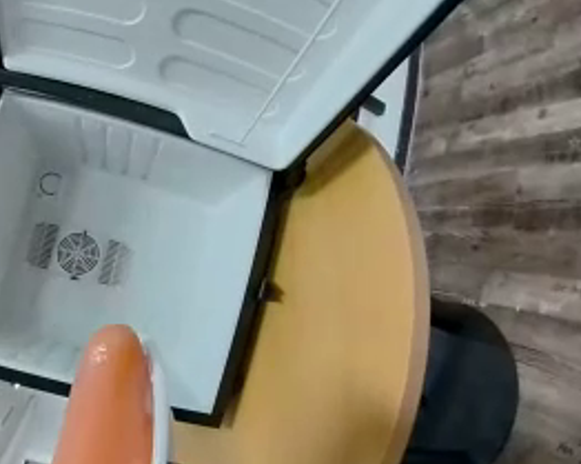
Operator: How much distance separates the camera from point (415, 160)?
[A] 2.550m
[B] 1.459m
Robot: B
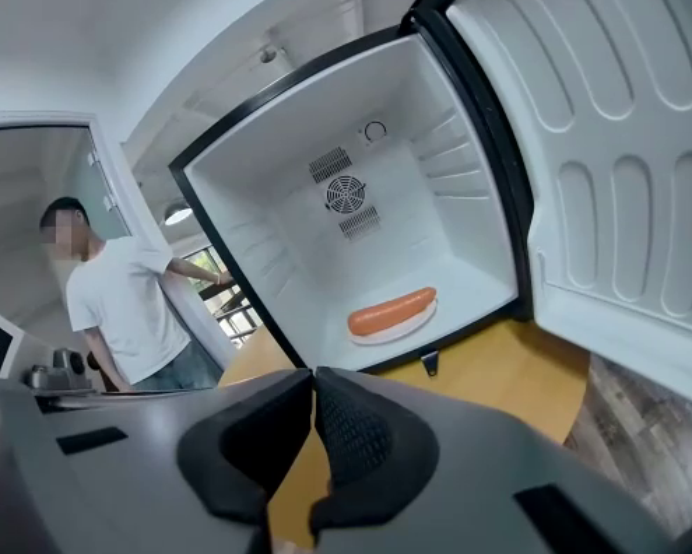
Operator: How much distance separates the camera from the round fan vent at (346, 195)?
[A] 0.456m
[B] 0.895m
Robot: A
